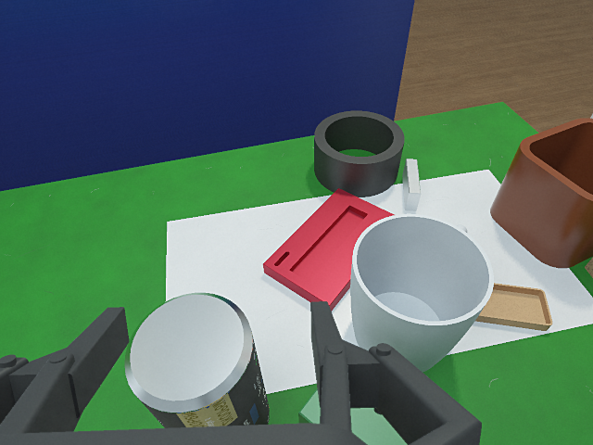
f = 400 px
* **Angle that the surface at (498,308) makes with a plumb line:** 90 deg
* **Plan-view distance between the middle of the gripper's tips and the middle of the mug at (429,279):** 14.0 centimetres
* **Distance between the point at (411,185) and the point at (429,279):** 12.1 centimetres
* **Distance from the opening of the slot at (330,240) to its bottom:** 0.7 centimetres
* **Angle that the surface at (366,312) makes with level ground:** 88 deg
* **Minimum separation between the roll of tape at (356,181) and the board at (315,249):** 0.5 centimetres
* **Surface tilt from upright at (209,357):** 90 deg
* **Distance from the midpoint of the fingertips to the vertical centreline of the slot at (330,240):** 18.2 centimetres
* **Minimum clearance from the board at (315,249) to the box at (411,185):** 2.4 centimetres
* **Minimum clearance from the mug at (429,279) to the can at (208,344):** 7.6 centimetres
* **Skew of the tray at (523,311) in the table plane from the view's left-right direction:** 11 deg
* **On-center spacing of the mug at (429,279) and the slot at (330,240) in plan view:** 10.3 centimetres
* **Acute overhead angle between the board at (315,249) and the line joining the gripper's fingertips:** 51 deg
